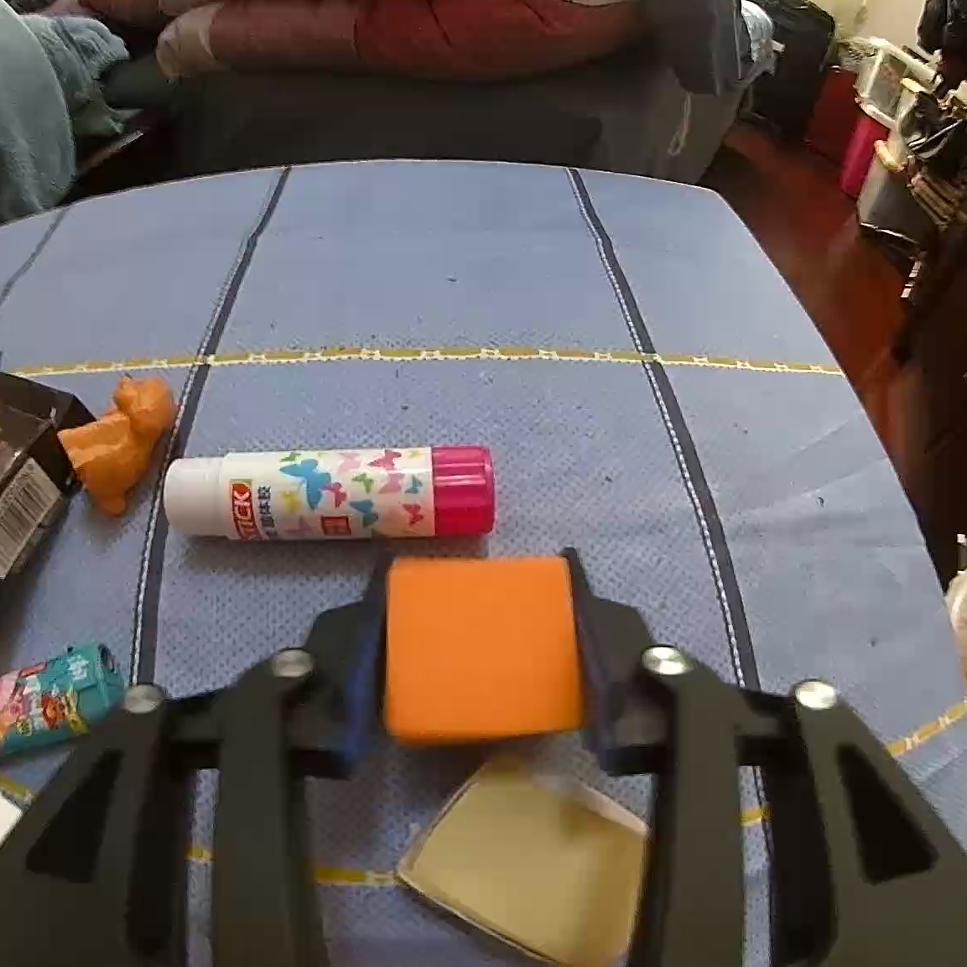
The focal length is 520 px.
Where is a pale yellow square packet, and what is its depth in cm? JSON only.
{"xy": [530, 867], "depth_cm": 7.5}
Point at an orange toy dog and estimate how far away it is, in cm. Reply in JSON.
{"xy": [119, 439], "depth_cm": 12.3}
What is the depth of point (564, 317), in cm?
19.1
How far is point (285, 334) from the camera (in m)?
0.176
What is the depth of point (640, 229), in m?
0.237
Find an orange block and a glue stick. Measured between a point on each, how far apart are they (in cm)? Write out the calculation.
Orange block: pixel (481, 647), depth ≈ 8.9 cm
Glue stick: pixel (329, 494), depth ≈ 11.8 cm
Difference in the image plane ≈ 4.4 cm
Depth difference = 11.8 − 8.9 = 2.9 cm
Straight-line distance = √(difference in the image plane² + depth difference²) = √(4.4² + 2.9²) = 5.3 cm
